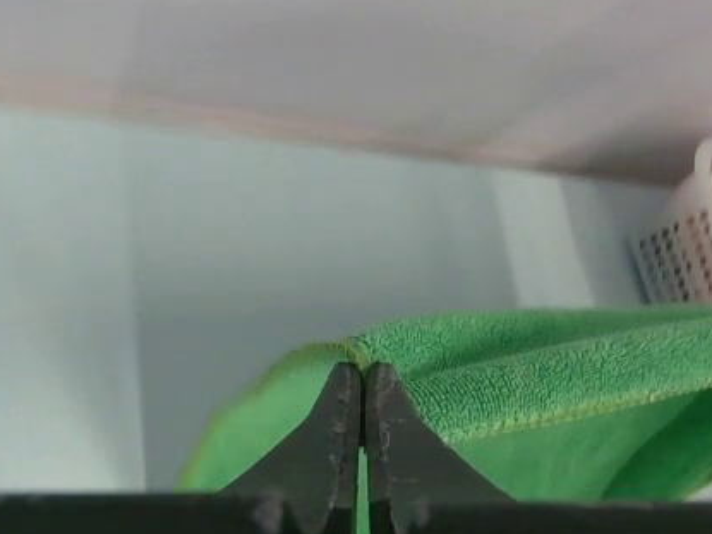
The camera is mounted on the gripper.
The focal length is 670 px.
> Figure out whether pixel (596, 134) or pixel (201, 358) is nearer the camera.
pixel (201, 358)
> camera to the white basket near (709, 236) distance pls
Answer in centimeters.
47.6
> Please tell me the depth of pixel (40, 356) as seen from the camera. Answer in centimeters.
32.0
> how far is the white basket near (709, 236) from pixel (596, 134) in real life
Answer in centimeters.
11.4
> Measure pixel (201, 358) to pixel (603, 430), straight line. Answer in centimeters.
20.9
